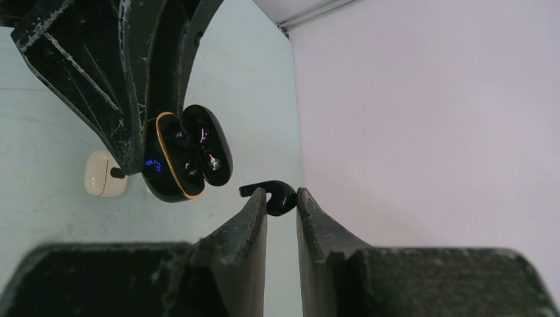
Could you estimate how far the point at (323, 205) is from the camera, in inches? Digits only.
31
Along the viewing direction, how far away is the point at (255, 41), in inches? Digits only.
28
how far the point at (79, 224) from the point at (176, 197)
Give it in inches. Digits only.
8
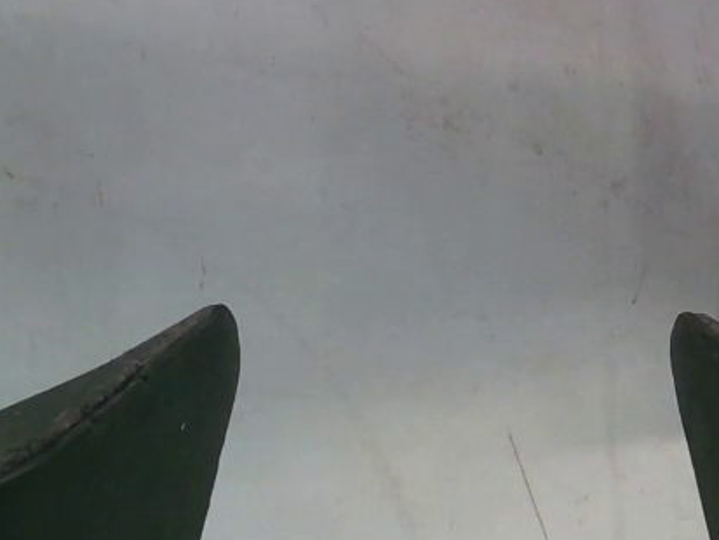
Could you estimate how far the point at (618, 276) is from the camera, in inches? Digits only.
9
Along the viewing direction, how far away is the point at (82, 185), in inches? Digits only.
7
how far the point at (82, 185) from the point at (618, 276)
Give it in inches. Digits only.
6
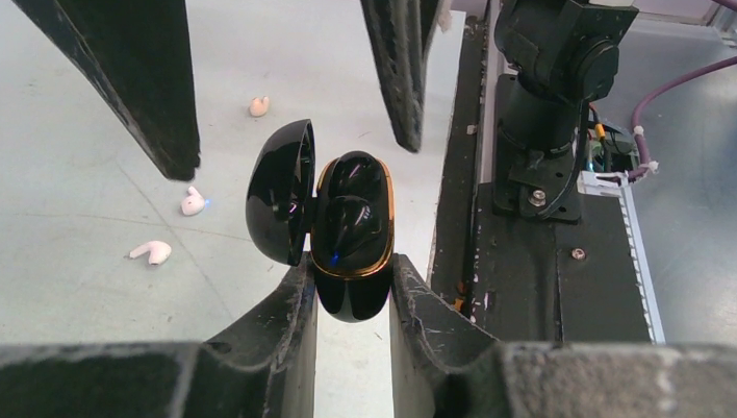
Could you estimate how far the point at (121, 99) is from the camera, in inches? Digits only.
5
Along the viewing direction, how far away is the point at (52, 132), in inches? Digits only.
17
how far the point at (502, 338) from the point at (121, 99)
Give it in inches. Digits only.
10
